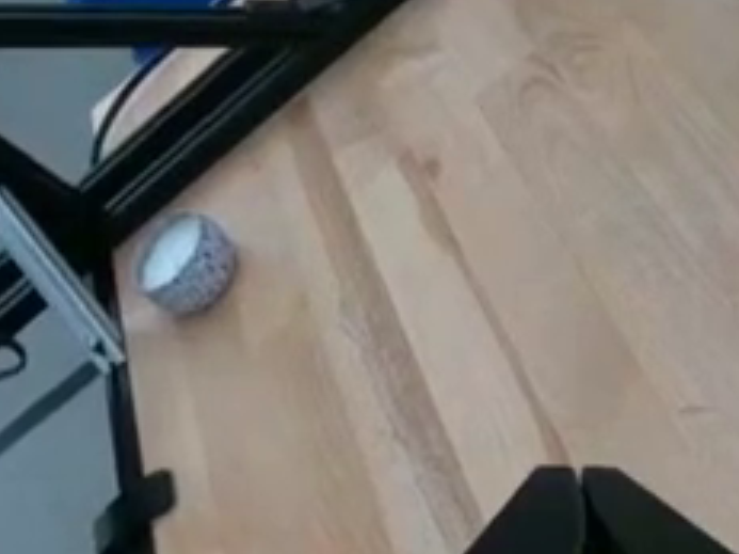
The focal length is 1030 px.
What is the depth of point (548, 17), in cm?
59.6
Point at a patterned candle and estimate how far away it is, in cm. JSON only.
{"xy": [183, 264], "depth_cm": 62.8}
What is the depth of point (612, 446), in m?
0.438
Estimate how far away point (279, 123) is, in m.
0.703
